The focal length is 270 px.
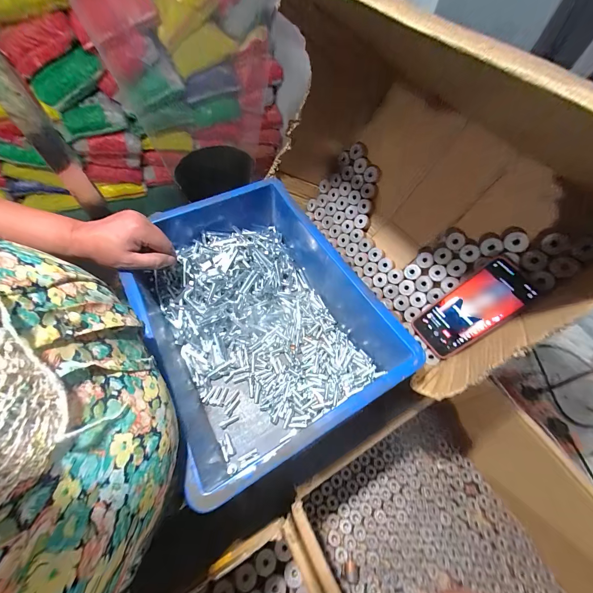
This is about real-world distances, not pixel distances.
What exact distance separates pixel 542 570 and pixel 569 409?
1.175 feet

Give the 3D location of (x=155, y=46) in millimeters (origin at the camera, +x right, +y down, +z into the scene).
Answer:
(-650, -1149, 1240)

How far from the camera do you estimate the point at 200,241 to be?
1.628 feet

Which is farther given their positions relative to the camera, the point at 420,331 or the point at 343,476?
the point at 343,476

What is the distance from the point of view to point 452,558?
485mm

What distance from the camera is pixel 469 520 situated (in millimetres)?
516

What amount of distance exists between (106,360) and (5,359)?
6.6cm

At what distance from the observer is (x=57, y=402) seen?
0.170 m

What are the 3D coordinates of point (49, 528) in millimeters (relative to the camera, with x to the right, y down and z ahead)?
(-128, 121, 141)

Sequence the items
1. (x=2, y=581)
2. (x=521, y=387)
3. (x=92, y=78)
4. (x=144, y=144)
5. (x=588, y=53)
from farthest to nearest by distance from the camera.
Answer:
(x=144, y=144) > (x=92, y=78) > (x=521, y=387) > (x=588, y=53) > (x=2, y=581)

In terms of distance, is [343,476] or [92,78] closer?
[343,476]

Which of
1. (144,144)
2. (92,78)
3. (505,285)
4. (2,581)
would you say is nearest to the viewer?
(2,581)

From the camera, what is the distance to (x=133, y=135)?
1.545 m

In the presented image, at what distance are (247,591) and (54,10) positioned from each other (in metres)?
1.841

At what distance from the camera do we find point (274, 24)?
1521mm

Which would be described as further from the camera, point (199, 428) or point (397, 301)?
point (397, 301)

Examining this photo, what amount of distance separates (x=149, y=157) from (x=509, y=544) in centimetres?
218.6

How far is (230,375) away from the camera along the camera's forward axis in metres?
0.442

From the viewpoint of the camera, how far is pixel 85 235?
35.4cm

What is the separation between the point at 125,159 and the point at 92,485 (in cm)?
196.4

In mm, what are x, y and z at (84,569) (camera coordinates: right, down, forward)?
(-110, 142, 140)

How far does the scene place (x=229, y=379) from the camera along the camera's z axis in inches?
17.32

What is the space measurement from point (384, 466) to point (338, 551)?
6.61 inches
